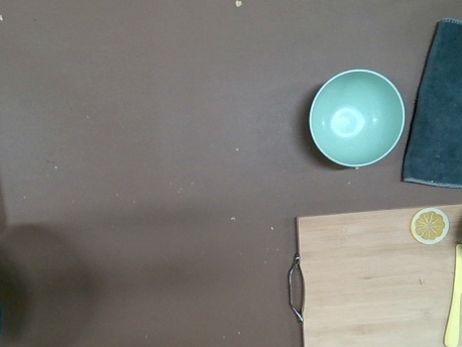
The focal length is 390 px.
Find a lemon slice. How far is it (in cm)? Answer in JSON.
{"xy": [431, 224], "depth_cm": 60.2}
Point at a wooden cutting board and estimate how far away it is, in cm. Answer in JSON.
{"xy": [376, 284], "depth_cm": 62.2}
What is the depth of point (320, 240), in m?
0.61
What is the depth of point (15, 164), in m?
0.62
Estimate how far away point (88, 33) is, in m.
0.58
